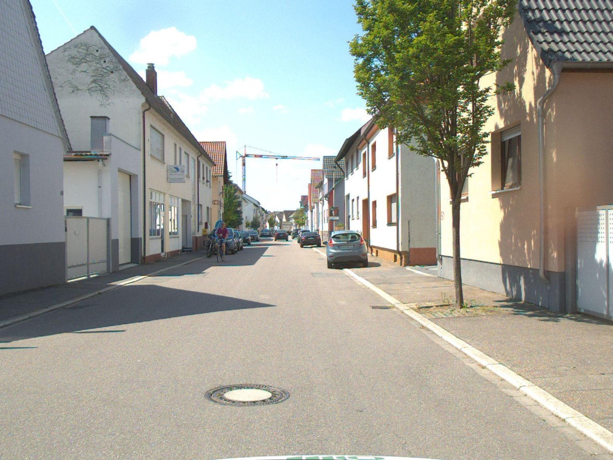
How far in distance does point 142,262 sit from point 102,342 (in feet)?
62.3

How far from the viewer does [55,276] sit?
1718cm

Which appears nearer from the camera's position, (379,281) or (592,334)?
(592,334)

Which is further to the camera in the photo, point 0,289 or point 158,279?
point 158,279

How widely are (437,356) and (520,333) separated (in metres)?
1.85

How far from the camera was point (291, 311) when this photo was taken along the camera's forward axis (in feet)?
38.8

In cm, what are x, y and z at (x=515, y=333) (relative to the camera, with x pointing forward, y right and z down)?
(893, 300, 142)

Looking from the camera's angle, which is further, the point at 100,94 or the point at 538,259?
the point at 100,94

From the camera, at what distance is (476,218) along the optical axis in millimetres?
15347

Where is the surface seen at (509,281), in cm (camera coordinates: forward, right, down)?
(1332, 435, 105)

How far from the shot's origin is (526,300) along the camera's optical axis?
12411 millimetres

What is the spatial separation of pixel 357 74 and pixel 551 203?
13.6 ft

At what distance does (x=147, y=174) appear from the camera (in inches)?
1121

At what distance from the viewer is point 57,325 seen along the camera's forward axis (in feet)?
34.1

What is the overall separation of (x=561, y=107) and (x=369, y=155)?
75.4 ft

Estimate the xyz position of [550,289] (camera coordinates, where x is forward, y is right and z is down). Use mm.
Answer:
(11328, 4451, 1035)

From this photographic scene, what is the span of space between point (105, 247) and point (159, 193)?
10.1 metres

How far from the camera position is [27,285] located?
15.5 meters

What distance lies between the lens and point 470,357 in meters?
7.70

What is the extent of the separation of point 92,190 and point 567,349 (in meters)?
18.5

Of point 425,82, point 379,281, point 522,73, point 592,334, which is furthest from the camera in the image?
point 379,281

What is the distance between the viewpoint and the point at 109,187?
22418mm

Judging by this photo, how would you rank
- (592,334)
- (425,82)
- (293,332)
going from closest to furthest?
(592,334), (293,332), (425,82)
